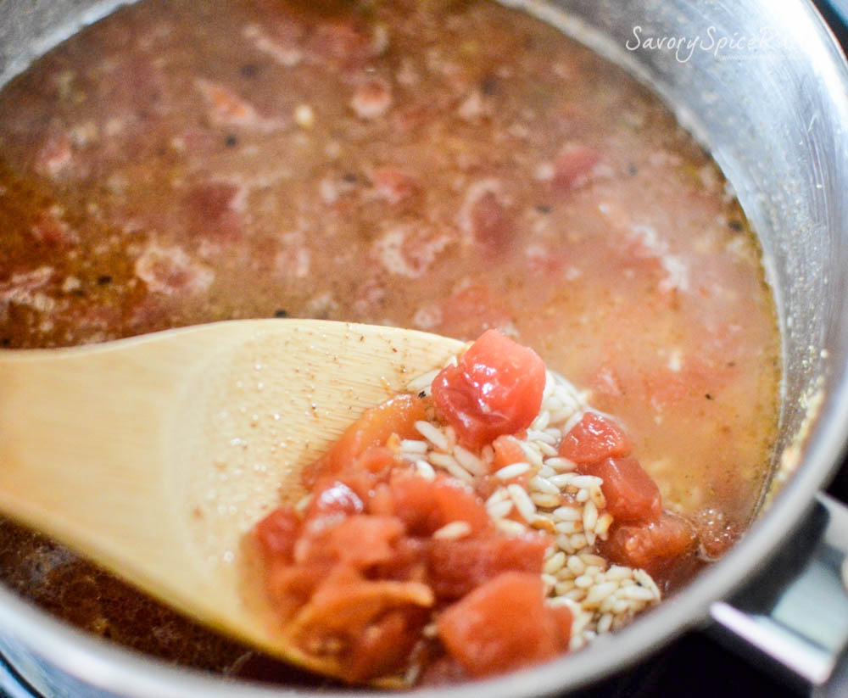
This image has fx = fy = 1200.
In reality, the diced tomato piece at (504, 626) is 0.014 meters wide.
